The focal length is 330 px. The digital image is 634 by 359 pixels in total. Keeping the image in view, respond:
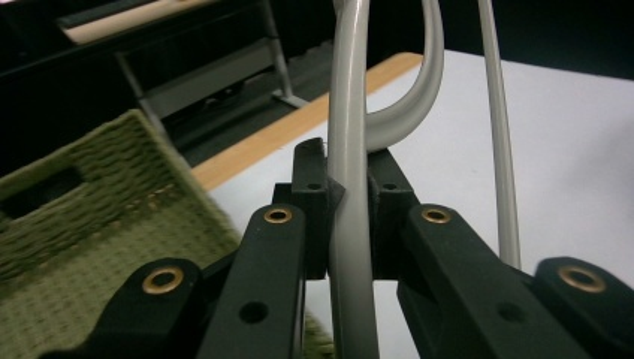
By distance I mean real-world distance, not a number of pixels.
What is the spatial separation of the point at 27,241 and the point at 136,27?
785 mm

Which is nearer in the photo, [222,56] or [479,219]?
[479,219]

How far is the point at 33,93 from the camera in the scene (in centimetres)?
124.6

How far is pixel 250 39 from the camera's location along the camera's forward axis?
1.78 metres

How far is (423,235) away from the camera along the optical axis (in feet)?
0.24

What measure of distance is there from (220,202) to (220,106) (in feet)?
6.00

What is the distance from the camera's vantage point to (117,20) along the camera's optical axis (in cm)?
105.2

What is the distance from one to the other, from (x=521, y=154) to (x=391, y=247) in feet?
1.21

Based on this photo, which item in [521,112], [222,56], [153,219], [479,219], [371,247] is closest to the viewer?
[371,247]

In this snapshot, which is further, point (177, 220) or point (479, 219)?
point (177, 220)

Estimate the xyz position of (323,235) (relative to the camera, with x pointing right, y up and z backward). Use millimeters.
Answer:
(2, -14, -84)

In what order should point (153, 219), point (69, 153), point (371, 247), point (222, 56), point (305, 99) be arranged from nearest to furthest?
point (371, 247)
point (69, 153)
point (153, 219)
point (222, 56)
point (305, 99)

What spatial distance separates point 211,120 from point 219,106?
171 mm

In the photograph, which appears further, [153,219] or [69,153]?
[153,219]

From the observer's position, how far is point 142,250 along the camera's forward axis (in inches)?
14.27

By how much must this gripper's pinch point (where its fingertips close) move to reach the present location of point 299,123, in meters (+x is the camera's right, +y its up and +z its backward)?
(-0.039, 0.095, -0.426)

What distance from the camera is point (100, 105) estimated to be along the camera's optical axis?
1.37 metres

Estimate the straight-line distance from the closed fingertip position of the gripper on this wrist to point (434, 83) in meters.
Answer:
0.06

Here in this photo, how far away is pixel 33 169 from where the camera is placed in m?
0.33

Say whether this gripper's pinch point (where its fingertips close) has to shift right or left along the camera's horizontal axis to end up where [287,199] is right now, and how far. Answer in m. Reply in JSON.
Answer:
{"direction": "left", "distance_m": 0.018}

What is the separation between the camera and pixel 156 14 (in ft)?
3.31

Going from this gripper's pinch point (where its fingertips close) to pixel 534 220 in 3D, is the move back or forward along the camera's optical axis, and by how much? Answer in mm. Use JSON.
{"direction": "forward", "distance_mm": 197}

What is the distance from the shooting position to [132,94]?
55.34 inches

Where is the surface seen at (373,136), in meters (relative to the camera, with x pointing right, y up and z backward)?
(0.017, 0.013, -0.101)

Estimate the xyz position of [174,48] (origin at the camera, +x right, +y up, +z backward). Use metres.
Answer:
(-0.682, 0.626, -1.539)

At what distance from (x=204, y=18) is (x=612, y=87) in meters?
1.02

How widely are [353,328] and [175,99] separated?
1.75m
